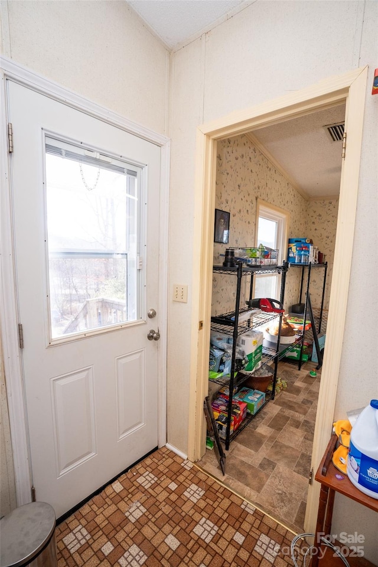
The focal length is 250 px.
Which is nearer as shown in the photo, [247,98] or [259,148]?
[247,98]

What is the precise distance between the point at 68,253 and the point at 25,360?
53cm

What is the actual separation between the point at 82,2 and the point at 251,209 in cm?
193

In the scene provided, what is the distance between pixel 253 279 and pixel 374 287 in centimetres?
160

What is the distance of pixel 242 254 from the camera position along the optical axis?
6.47ft

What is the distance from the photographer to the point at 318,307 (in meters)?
4.66

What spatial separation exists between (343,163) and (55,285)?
1407 mm

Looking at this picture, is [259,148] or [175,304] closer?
[175,304]

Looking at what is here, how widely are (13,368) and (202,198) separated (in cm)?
130

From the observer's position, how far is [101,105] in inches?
49.5

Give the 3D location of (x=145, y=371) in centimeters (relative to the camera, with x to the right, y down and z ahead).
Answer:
(-29, 59, 167)

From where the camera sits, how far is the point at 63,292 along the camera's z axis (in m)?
1.24

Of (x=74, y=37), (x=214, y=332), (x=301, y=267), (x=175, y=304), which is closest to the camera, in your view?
(x=74, y=37)

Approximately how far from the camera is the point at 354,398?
3.60ft

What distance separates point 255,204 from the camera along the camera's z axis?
2689 mm

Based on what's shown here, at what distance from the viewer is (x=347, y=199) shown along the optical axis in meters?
1.04

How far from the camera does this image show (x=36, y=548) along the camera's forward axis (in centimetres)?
90

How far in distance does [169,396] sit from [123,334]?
653 mm

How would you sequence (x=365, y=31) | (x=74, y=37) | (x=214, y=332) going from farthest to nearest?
(x=214, y=332)
(x=74, y=37)
(x=365, y=31)

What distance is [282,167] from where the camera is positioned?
3.20 m

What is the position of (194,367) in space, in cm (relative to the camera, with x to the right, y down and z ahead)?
(3, 55, 163)

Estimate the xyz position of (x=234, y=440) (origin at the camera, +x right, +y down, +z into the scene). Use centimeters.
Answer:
(36, 126, 199)

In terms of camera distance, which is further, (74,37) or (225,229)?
(225,229)
